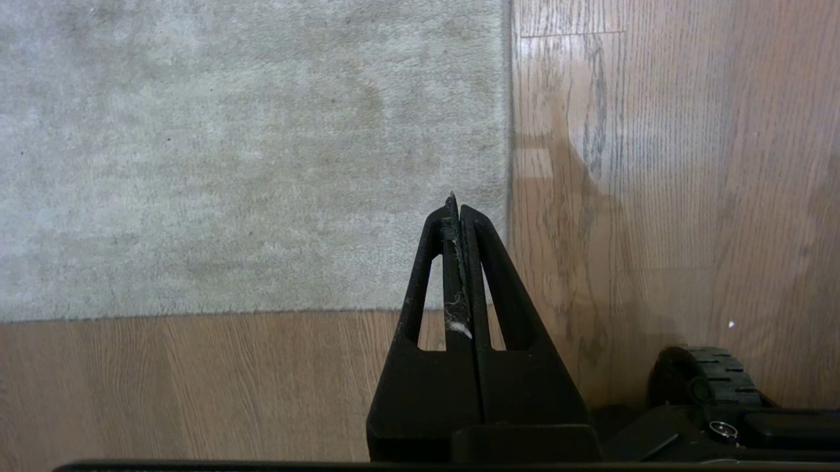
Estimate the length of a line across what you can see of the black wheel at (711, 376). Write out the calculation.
Real size ~ 12.5 cm
Opposite edges: (649, 377), (748, 376)
Size in the image = sqrt((748 - 649)**2 + (377 - 376)**2) = 99 px
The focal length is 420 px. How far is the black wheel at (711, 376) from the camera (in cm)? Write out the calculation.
Depth = focal length * real size / size in the image = 420 * 12.5 / 99 = 53.0 cm
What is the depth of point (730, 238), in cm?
55.0
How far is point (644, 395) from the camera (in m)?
0.598
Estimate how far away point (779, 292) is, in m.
0.561
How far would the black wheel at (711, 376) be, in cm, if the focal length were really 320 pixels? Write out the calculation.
Depth = focal length * real size / size in the image = 320 * 12.5 / 99 = 40.4 cm
